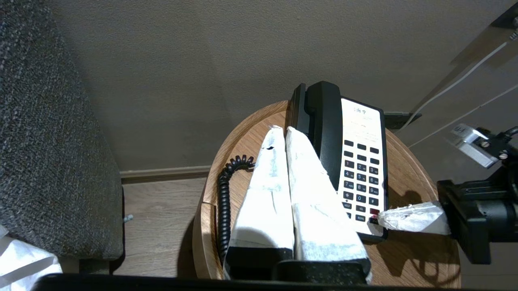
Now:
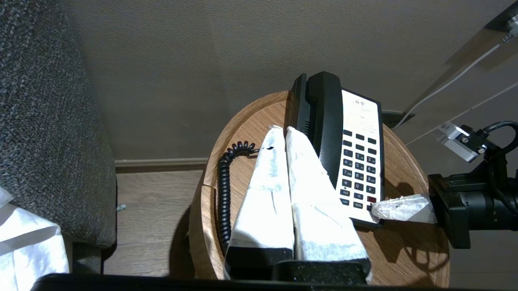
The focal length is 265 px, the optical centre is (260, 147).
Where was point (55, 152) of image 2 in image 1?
[54, 177]
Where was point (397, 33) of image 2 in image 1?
[398, 36]
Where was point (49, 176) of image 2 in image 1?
[48, 202]
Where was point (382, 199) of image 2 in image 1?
[386, 210]
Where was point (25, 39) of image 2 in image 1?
[17, 71]
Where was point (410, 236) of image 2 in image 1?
[418, 247]
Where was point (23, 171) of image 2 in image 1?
[19, 203]
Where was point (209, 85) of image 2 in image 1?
[209, 96]
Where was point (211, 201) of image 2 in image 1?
[211, 219]
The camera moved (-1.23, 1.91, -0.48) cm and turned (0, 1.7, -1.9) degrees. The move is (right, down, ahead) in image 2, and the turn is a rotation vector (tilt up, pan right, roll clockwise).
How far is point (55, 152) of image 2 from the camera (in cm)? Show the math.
Match in image 1: (54, 177)
Lens distortion: small
With the camera's turn undone = (54, 177) rotated by (0, -1.7, 1.9) degrees = (40, 171)
Parallax in y = 171 - 152 = 19 px
Pixels from centre = 171 - 147 = 24 px
Depth = (focal length * move down - pixels from centre * move ahead) / parallax = (265 * 1.91 - 24 * (-0.48)) / 19 = (506.15 - (-11.52)) / 19 = 517.67 / 19 = 27.2 cm
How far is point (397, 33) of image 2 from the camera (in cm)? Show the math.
Match in image 1: (398, 36)
Lens distortion: small
With the camera's turn undone = (398, 36) rotated by (0, -1.7, 1.9) degrees = (392, 42)
Parallax in y = 42 - 33 = 9 px, too small to triangulate
Estimated depth ≈ 50.2 cm
